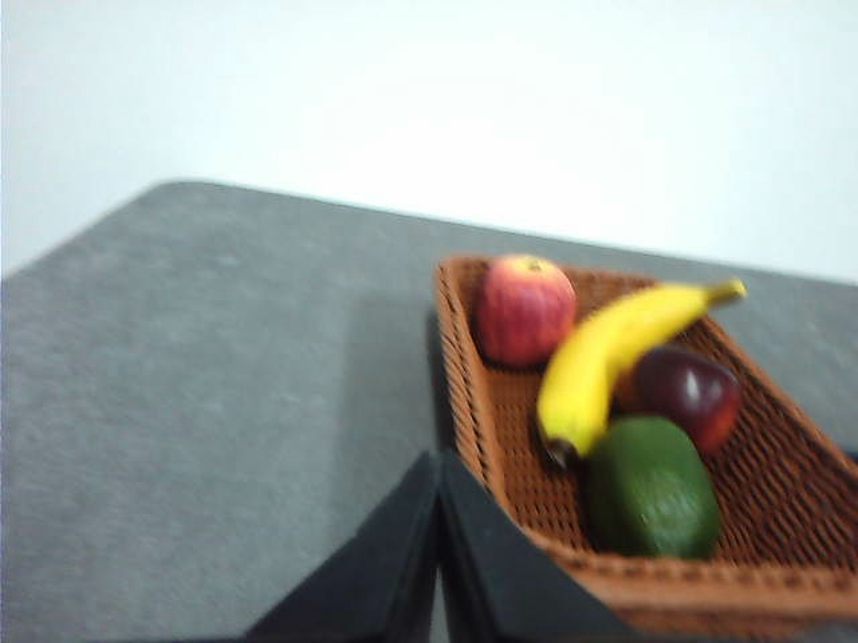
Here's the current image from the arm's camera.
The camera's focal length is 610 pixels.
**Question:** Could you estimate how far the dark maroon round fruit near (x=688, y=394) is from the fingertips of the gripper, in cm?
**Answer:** about 25.1 centimetres

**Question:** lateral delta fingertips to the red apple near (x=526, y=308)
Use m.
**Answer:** right 0.056 metres

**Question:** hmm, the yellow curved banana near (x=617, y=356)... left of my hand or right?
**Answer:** right

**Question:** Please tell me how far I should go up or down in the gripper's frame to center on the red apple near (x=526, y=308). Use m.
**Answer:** down 0.060 metres

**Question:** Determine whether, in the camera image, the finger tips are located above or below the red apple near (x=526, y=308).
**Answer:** below

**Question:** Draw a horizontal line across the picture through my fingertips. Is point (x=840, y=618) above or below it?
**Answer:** below

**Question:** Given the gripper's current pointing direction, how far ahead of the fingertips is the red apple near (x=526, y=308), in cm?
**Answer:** about 27.0 centimetres

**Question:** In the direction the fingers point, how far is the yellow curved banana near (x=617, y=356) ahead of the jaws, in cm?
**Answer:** about 25.2 centimetres

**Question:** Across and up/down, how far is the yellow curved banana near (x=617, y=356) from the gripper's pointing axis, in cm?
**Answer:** right 11.3 centimetres and down 8.7 centimetres

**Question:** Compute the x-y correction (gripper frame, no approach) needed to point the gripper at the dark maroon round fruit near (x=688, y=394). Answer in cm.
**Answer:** right 13.6 centimetres and down 8.3 centimetres

